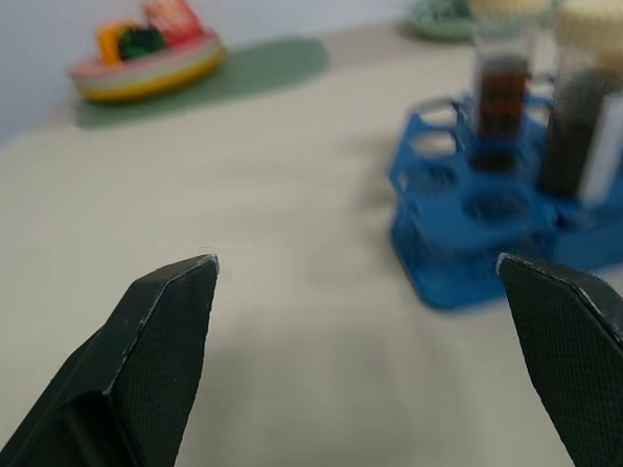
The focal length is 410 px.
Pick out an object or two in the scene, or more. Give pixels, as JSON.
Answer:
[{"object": "rack", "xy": [476, 241]}]

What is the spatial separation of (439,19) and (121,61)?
1.268 feet

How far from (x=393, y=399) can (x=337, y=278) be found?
72mm

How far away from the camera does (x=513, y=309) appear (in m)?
0.095

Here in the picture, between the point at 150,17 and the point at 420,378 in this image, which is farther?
the point at 150,17

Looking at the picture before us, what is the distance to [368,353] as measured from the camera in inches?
6.93

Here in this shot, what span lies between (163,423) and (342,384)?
106 mm

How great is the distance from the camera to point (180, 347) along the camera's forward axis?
78 mm

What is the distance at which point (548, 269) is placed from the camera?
0.271 ft

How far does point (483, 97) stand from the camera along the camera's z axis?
20.7 cm

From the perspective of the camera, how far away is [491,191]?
0.191 m

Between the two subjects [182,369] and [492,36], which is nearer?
[182,369]

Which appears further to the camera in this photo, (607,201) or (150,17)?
(150,17)

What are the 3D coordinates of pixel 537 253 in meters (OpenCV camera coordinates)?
(0.102, 0.009, 0.183)

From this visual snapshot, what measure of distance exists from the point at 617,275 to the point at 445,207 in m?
0.090

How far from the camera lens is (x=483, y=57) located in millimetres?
195

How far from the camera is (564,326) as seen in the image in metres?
0.074

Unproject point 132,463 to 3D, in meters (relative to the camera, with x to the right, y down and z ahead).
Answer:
(-0.027, 0.034, 0.062)
